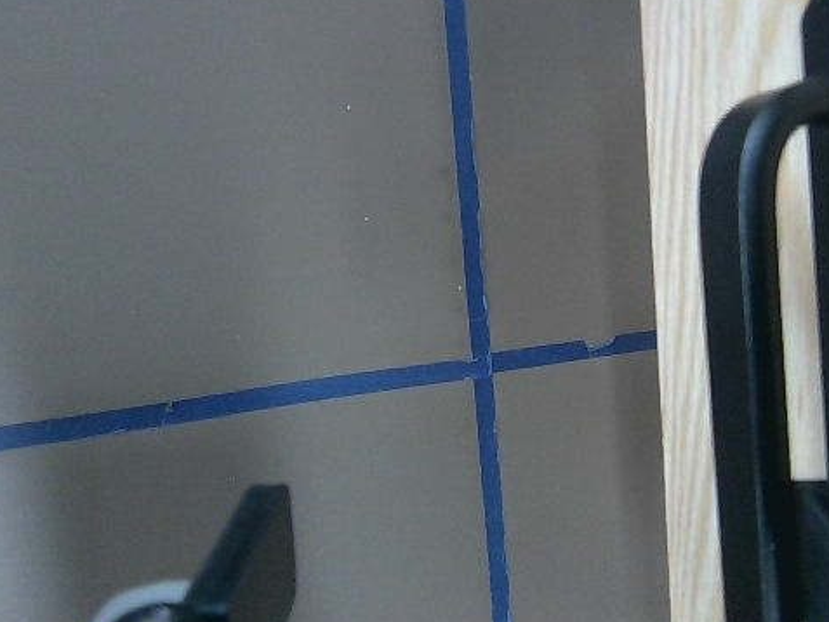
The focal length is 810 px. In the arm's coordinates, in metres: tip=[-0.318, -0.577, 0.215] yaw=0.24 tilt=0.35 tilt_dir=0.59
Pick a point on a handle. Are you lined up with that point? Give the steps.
Handle: pixel (741, 381)
Spot straight below the gripper: (355, 353)
Offset right in the image ≈ 0.026 m
Offset up in the image ≈ 0.028 m, after correcting for the viewing angle (in raw pixels, the point is below the landing spot)
Image right, in the arm's axes = (cos(yaw), sin(yaw)) = (cos(0.24), sin(0.24)) = (0.971, 0.238)
Image up, in the arm's axes = (-sin(yaw), cos(yaw)) = (-0.238, 0.971)
Move = offset right × image right + offset up × image up = 0.026 × (0.971, 0.238) + 0.028 × (-0.238, 0.971) = (0.019, 0.033) m
Goal = tip + move = (-0.318, -0.577) + (0.019, 0.033) = (-0.299, -0.544) m
Length of the move = √(0.019² + 0.033²) = 0.038 m
Lined up (within 0.02 m)? 0.038 ≥ 0.02, so no
